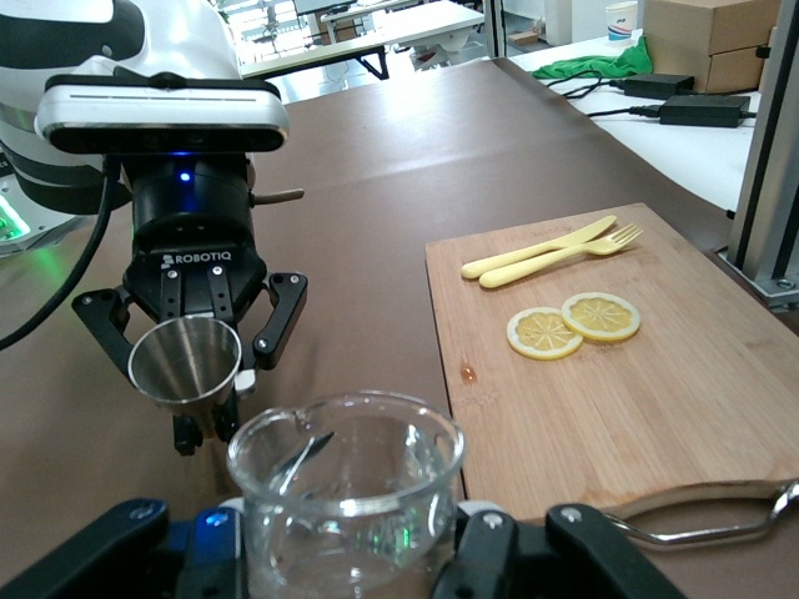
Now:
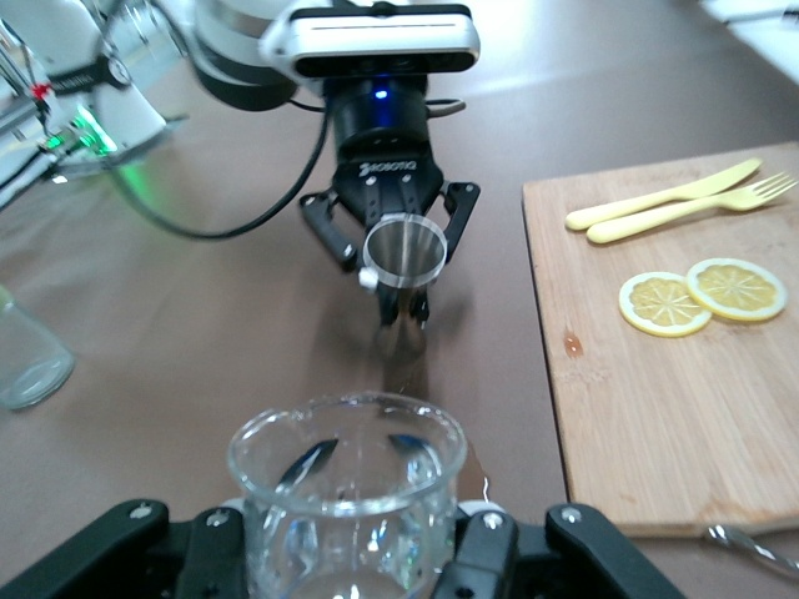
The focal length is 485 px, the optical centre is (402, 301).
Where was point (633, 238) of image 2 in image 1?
[518, 282]
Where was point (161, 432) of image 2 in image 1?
[60, 500]
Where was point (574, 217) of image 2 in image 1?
[468, 268]
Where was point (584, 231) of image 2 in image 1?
[477, 279]
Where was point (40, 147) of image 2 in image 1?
out of view
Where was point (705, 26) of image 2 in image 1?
[574, 118]
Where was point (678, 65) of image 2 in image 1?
[554, 148]
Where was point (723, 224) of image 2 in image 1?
[590, 266]
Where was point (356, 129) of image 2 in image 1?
moved
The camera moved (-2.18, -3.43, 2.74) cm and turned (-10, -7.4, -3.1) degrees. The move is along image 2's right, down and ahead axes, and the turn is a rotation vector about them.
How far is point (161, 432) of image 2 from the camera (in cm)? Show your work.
Match in image 1: (60, 500)
Lens distortion: small
Without the rotation = (60, 500) rotated by (10, 7.4, 3.1) degrees = (153, 381)
Disparity in y = 381 - 432 = -51 px
Pixels from centre = 381 - 301 = 80 px
Depth = (focal length * move down - pixels from centre * move ahead) / disparity = (485 * (-3.43) - 80 * 2.74) / (-51) = (-1663.55 - 219.2) / (-51) = -1882.75 / (-51) = 36.9 cm
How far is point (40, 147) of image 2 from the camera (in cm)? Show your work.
Match in image 1: out of view, so can't triangulate
Depth by eye ~ 86.0 cm
